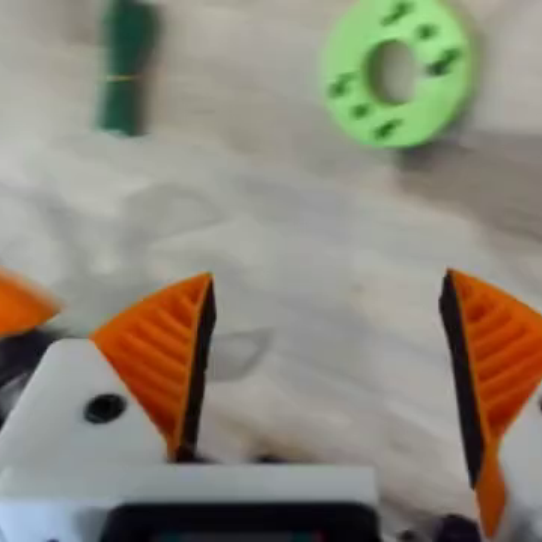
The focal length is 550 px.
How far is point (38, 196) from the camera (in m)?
0.503
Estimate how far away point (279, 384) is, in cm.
47.4
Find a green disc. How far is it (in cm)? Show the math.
Location: (417, 23)
Opposite edges: (322, 73), (478, 73)
Span in pixels = 478 - 322 = 156 px
Actual span ≈ 9.1 cm
Distance = focal length × actual span / span in pixels = 550 × 9.1 / 156 = 32.1 cm
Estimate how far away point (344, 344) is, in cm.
43.2
